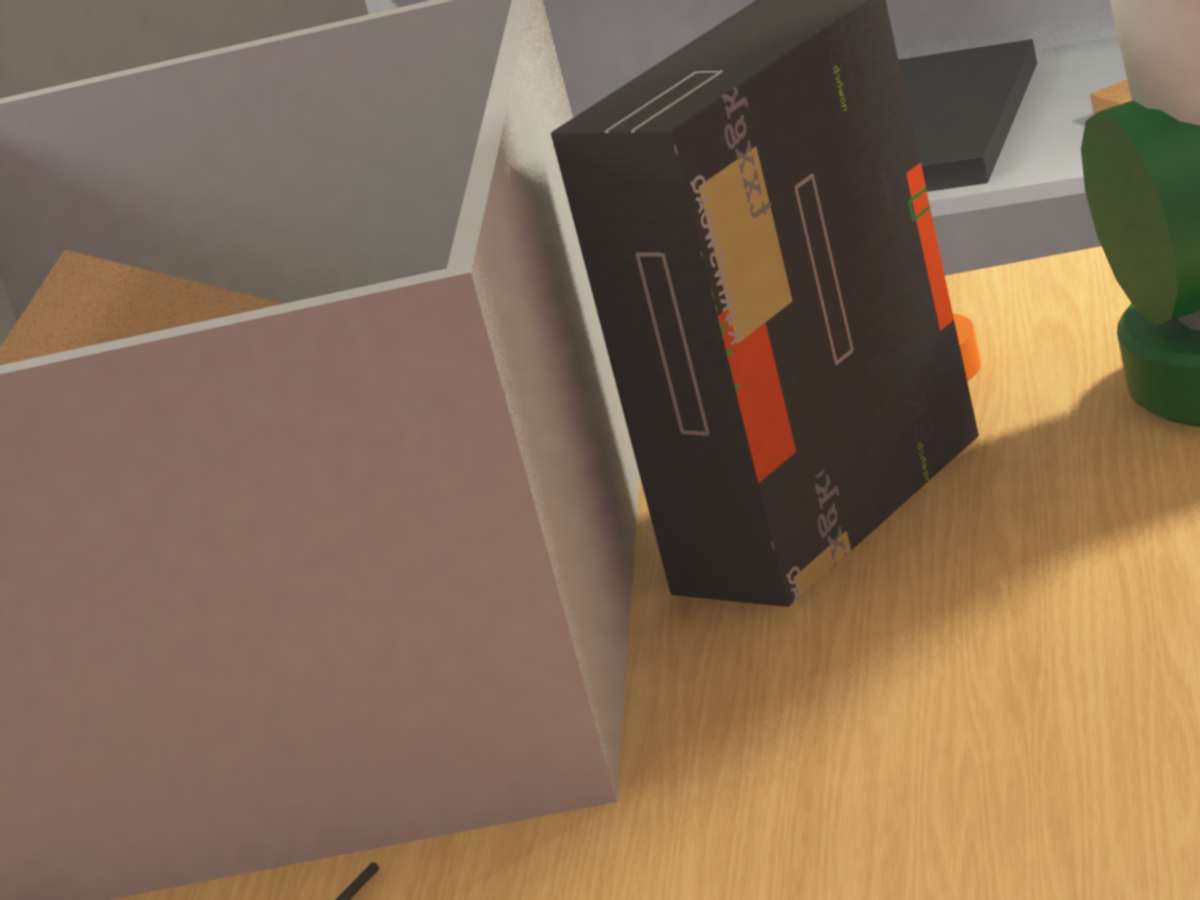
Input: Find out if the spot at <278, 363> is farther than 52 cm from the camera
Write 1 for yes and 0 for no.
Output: 1
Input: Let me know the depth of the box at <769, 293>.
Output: Approximately 131 cm
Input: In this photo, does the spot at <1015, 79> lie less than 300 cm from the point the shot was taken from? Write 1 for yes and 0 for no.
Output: 1
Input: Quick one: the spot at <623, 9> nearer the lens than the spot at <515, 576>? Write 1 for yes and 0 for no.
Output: 0
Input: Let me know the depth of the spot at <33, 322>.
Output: Approximately 136 cm
